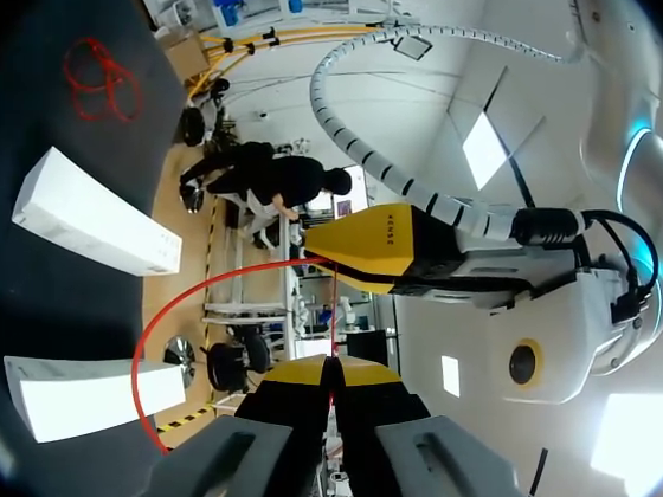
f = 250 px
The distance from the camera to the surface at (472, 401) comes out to eight feet.
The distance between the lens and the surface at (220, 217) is eight feet.
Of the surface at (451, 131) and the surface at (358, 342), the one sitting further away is the surface at (451, 131).
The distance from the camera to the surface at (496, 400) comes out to six feet.
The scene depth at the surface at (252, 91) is seven feet.
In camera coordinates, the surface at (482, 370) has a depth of seven feet.
